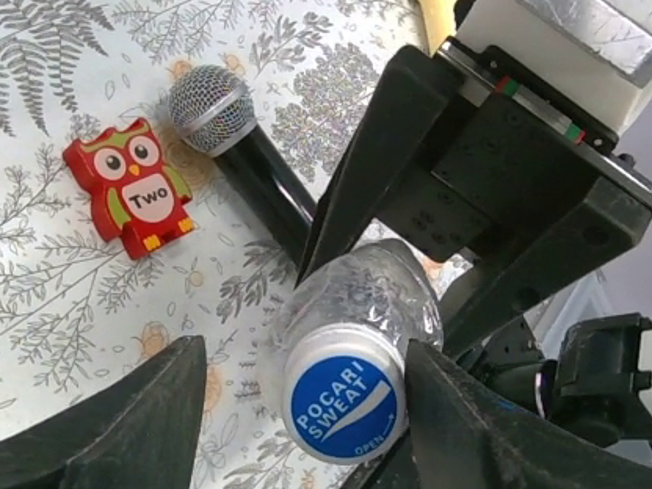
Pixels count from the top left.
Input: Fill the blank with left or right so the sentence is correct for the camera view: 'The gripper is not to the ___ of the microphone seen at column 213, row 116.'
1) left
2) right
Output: 1) left
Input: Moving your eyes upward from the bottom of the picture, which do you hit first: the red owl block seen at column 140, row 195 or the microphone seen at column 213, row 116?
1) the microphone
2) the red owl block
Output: 2) the red owl block
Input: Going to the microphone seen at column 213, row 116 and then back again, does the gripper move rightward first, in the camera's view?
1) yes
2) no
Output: 2) no
